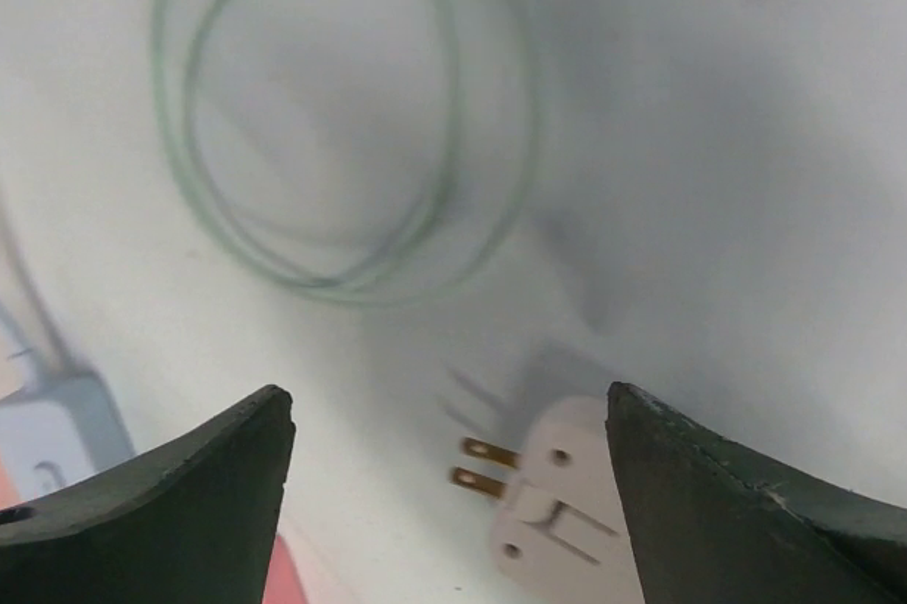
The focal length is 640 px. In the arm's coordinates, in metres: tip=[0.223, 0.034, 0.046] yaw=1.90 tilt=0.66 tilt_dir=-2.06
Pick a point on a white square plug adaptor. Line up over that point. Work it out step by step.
White square plug adaptor: pixel (561, 545)
Going straight down, the gripper lands at: (508, 343)
Offset right in the image: about 0.025 m
Offset up in the image: about -0.052 m
Image right, in the arm's axes = (cos(yaw), sin(yaw)) = (cos(1.90), sin(1.90)) = (-0.323, 0.946)
Image up, in the arm's axes = (-sin(yaw), cos(yaw)) = (-0.946, -0.323)
Move = offset right * image right + offset up * image up = 0.025 * (-0.323, 0.946) + (-0.052) * (-0.946, -0.323) = (0.041, 0.040) m
New position = tip + move = (0.223, 0.034) + (0.041, 0.040) = (0.264, 0.074) m
Distance to move = sqrt(0.041^2 + 0.040^2) = 0.057 m
Lined up before the move (within 0.02 m)? 0.057 >= 0.02, so no
